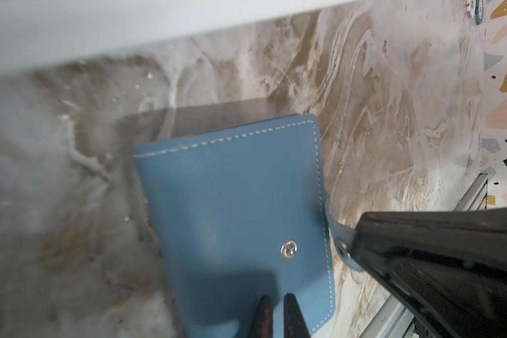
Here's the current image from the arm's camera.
distance, fingertips to the bare silver snap stud at [289, 249]:
2.4 centimetres
